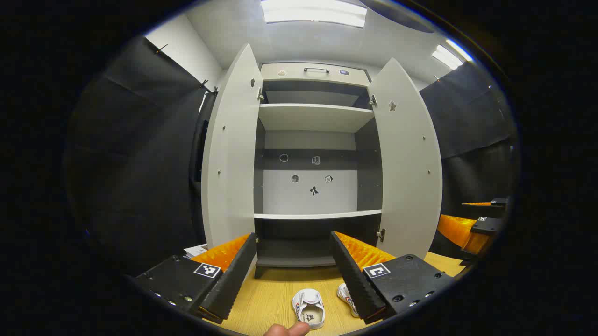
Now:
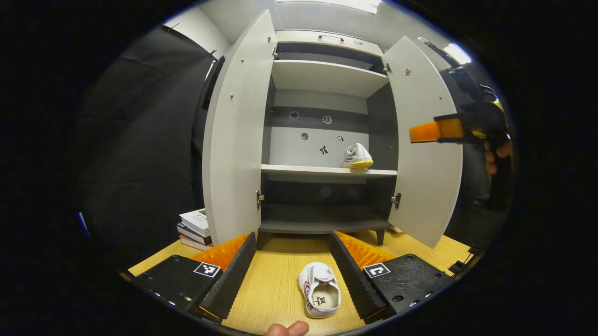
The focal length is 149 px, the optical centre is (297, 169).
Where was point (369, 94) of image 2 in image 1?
[356, 129]
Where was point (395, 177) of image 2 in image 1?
[380, 215]
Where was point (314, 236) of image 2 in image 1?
[307, 269]
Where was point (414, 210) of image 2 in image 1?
[397, 245]
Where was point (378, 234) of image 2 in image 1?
hidden
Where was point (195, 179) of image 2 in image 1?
[194, 213]
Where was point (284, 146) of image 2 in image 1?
[276, 189]
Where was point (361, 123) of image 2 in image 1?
[349, 160]
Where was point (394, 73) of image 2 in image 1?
[379, 107]
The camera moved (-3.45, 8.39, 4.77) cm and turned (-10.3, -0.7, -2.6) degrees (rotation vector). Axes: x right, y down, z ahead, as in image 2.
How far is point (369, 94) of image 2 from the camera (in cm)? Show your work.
In image 1: (356, 129)
Lens distortion: too large to triangulate
Estimated depth ~ 58.5 cm
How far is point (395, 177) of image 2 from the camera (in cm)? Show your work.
In image 1: (380, 215)
Lens distortion: too large to triangulate
Estimated depth ~ 42.8 cm
